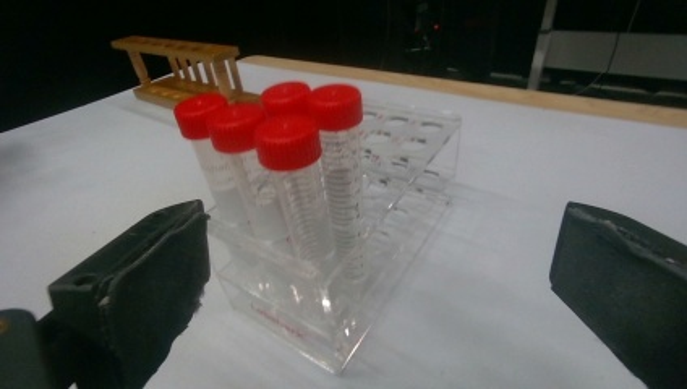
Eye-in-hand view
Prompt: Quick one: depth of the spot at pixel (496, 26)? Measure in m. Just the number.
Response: 1.486

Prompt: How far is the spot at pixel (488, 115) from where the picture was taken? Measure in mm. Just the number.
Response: 380

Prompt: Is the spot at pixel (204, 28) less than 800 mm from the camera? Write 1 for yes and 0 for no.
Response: 0

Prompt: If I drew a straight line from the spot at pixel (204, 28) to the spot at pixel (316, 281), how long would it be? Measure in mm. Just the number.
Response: 1424

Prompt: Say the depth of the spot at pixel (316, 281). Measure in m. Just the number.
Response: 0.138

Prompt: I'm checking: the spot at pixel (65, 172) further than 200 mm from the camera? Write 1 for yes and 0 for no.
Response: 1

